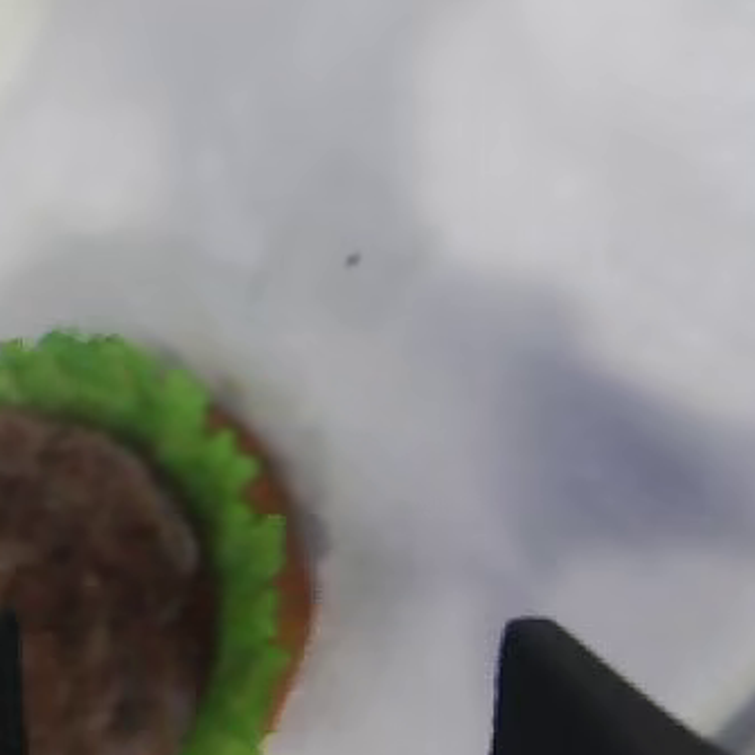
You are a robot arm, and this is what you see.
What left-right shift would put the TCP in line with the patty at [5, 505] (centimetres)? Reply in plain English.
4.9 centimeters to the left, approximately.
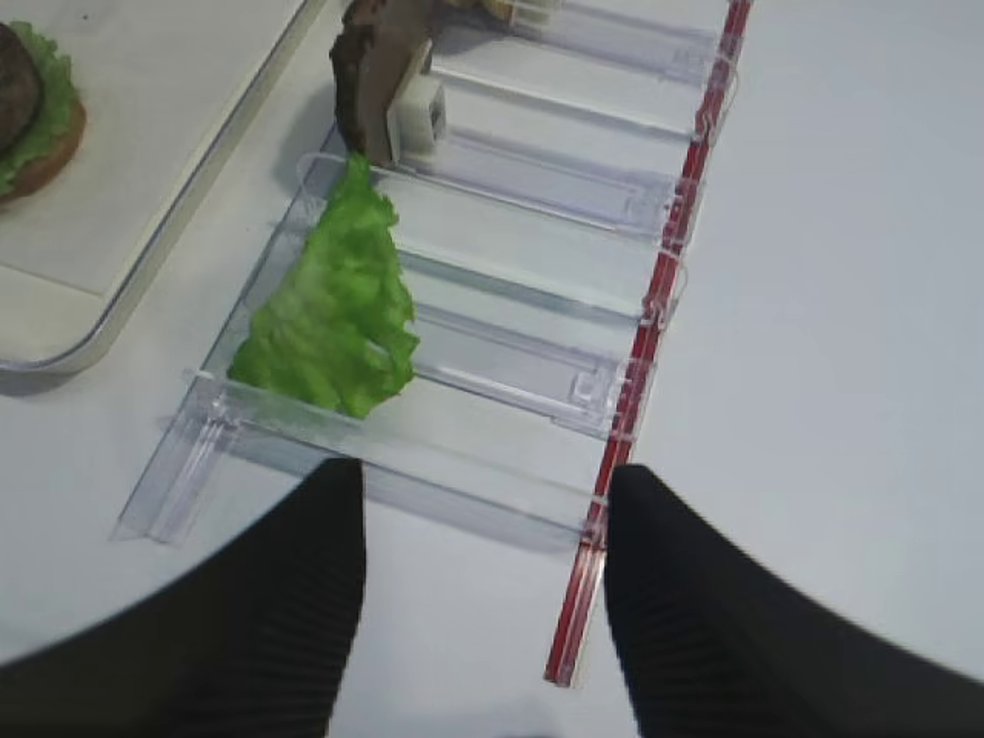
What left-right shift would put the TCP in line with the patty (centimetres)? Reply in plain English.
22.1 centimeters to the left, approximately.
